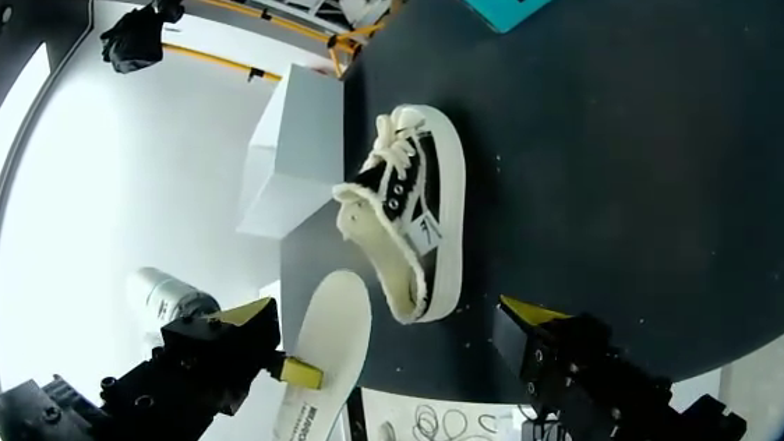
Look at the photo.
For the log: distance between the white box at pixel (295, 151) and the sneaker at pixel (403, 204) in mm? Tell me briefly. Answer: 312 mm or so.
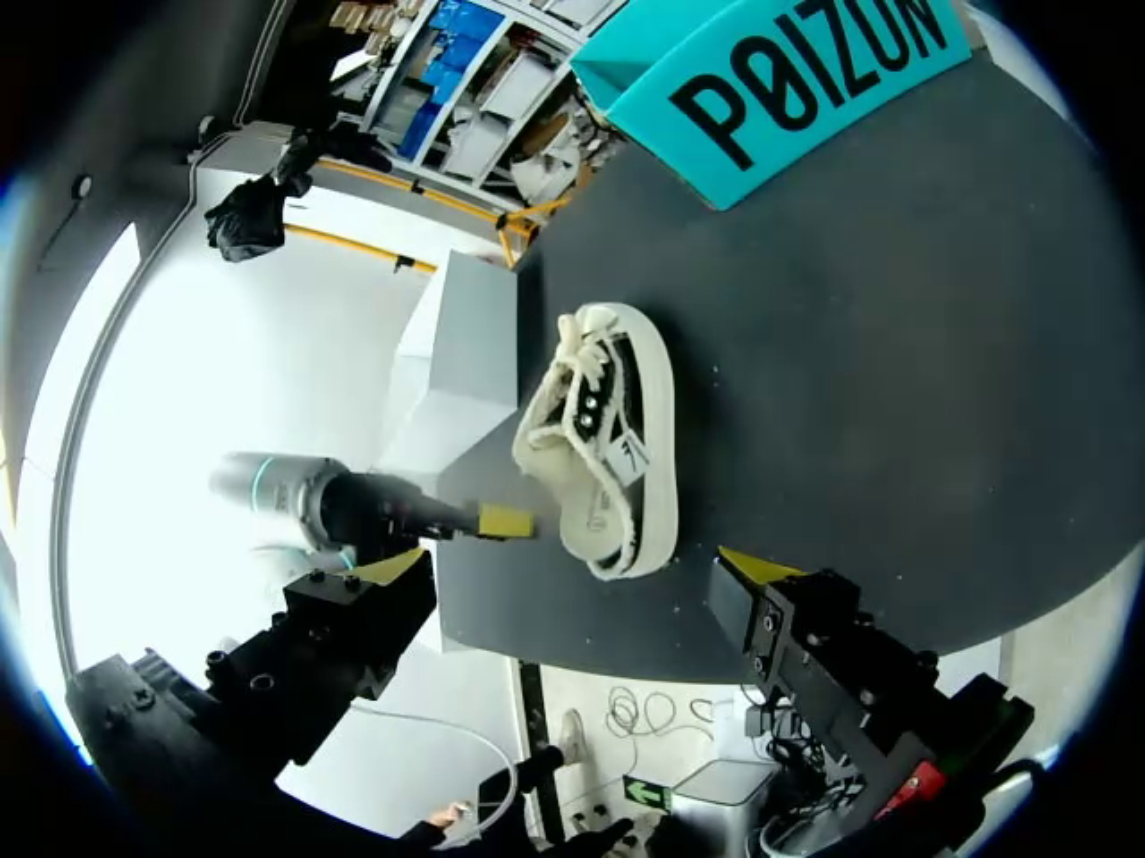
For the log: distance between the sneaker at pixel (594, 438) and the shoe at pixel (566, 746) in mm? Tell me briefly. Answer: 1689 mm or so.
